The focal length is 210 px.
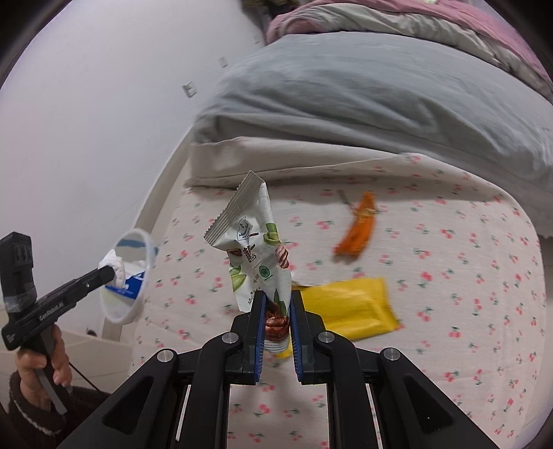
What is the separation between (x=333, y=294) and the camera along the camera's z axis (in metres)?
0.184

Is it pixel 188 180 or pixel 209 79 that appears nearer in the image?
pixel 188 180

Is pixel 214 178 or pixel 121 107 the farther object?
pixel 121 107

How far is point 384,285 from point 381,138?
0.517 feet

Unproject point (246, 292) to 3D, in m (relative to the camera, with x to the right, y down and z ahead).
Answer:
(-0.021, 0.034, 0.143)

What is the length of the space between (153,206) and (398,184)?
2.937 ft

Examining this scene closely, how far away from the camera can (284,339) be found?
0.122 meters

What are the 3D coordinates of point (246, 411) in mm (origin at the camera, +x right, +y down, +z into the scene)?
(-32, 172, 166)

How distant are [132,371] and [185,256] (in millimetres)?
197

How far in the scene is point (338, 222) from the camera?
231 millimetres

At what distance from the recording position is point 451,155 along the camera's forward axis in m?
0.177

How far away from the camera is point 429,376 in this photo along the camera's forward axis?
0.433 ft

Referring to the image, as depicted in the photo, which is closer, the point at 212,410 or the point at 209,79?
the point at 212,410

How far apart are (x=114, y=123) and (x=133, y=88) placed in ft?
0.647

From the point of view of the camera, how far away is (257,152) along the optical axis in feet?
0.743

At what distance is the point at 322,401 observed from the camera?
0.508 feet

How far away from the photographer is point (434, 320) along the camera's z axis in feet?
0.509

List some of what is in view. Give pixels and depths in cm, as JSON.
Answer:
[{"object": "yellow wrapper", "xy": [356, 307], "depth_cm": 17.5}, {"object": "small orange wrapper", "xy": [359, 225], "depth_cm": 20.7}, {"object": "white snack wrapper", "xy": [257, 249], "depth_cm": 12.1}, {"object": "grey duvet", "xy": [345, 103], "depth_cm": 18.5}]
